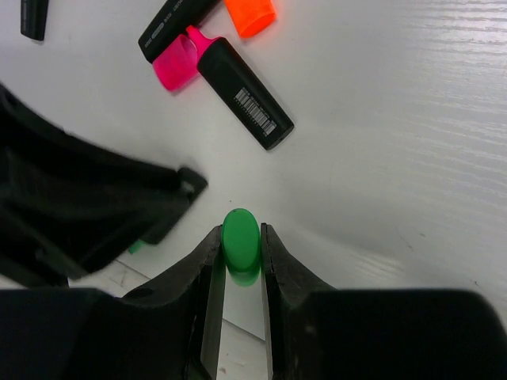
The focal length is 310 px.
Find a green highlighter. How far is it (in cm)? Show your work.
Location: (240, 229)
Edges: (222, 247), (259, 247)
Span in the image = 259 − 222 = 37 px
True span ≈ 1.4 cm
Depth = focal length × true span / span in the image = 310 × 1.4 / 37 = 11.7 cm
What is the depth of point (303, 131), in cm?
19.1
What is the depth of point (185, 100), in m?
0.228
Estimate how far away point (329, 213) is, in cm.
19.1
